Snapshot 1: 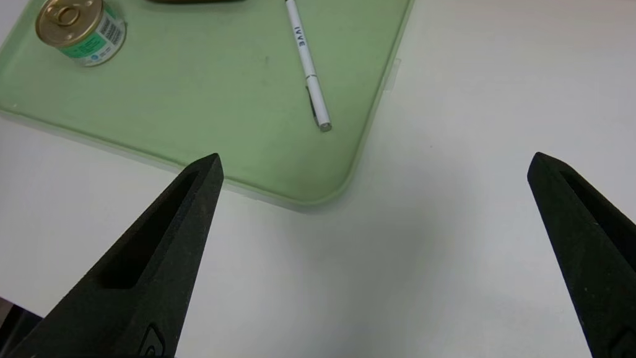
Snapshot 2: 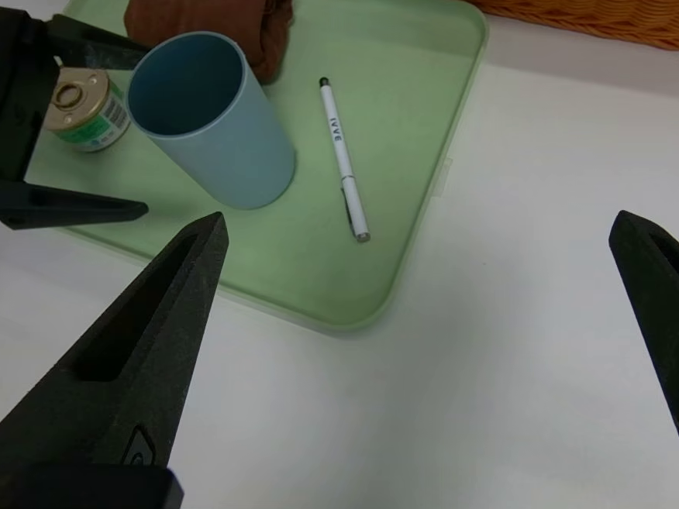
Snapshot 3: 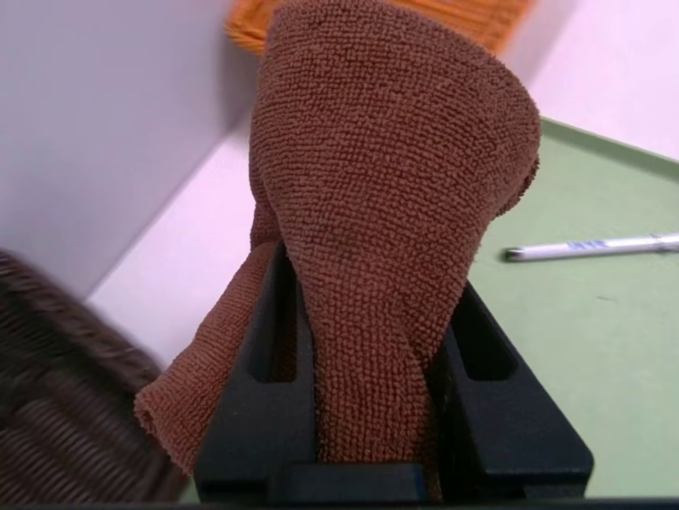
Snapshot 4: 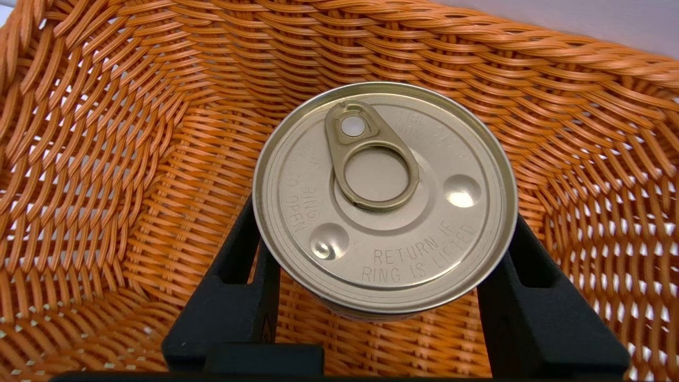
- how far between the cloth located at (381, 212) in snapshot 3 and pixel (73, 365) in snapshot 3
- 12.3 in
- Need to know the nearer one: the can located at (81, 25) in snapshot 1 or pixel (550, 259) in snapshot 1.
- Pixel (550, 259) in snapshot 1
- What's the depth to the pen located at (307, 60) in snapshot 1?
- 12.8 in
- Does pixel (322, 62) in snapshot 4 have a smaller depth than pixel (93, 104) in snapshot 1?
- Yes
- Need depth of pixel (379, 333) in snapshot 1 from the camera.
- 10.2 in
